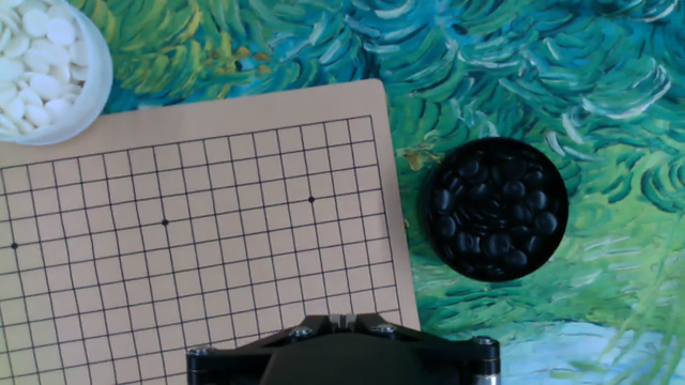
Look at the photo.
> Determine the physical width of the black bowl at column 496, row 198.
The true width of the black bowl at column 496, row 198 is 13.2 cm.
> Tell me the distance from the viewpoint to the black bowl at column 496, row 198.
Along the camera's viewing axis, the black bowl at column 496, row 198 is 44.0 cm out.
